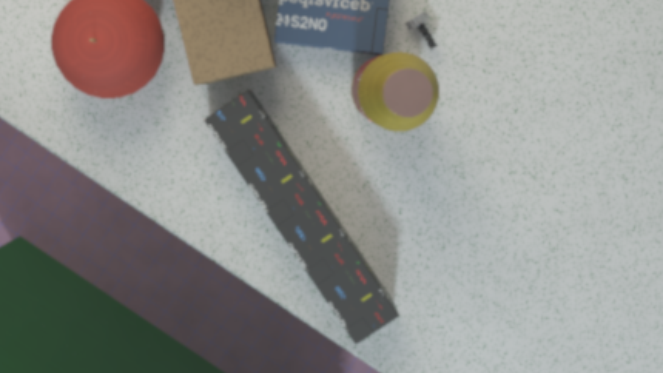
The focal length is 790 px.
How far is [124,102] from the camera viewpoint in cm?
62.2

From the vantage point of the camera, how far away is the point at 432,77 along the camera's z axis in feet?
1.698

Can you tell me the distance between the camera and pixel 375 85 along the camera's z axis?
50.8cm

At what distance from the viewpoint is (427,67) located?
0.521 meters

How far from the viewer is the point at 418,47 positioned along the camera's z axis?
62.4 centimetres

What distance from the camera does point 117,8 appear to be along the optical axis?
54.4 centimetres

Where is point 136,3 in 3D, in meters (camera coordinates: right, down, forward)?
(-0.142, -0.133, 0.556)

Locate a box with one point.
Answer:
[333,2]

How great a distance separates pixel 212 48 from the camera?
563mm

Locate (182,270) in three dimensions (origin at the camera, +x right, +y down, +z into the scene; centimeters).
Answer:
(-26.6, 14.8, 140.3)

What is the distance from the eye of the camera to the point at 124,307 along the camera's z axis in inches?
55.05
